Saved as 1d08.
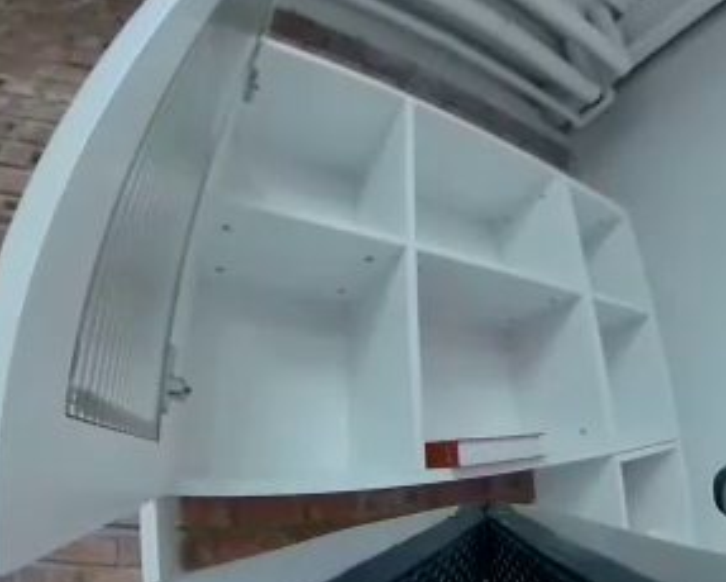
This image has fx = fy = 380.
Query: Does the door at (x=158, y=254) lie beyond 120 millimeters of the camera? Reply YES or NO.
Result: YES.
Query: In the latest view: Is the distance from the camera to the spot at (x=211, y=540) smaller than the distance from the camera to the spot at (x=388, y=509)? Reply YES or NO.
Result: YES.
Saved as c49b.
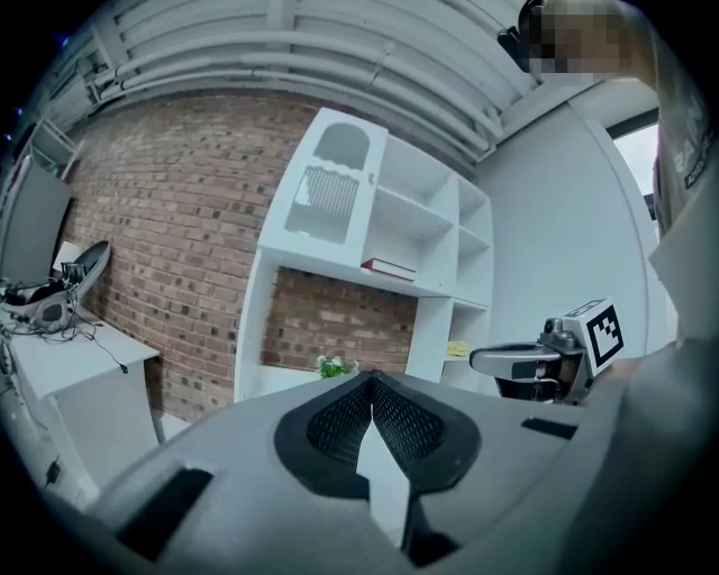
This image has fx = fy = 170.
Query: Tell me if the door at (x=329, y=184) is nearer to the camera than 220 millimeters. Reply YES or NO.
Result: NO.
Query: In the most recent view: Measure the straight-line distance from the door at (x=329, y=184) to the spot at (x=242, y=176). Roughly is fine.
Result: 582 millimeters.
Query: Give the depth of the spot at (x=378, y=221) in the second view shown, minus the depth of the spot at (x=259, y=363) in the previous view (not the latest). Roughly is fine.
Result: 162 millimeters.
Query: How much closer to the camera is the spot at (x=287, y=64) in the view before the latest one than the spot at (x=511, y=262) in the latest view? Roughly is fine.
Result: 284 millimeters.
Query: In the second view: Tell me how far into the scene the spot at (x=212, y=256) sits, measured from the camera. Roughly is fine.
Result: 616 millimeters.
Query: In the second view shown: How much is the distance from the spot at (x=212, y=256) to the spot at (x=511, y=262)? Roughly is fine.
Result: 1660 millimeters.
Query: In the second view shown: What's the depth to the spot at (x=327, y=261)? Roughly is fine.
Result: 474 millimeters.
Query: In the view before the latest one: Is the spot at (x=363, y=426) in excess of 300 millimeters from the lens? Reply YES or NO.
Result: YES.
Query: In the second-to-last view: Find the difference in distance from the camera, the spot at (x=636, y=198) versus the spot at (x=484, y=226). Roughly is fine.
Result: 187 millimeters.
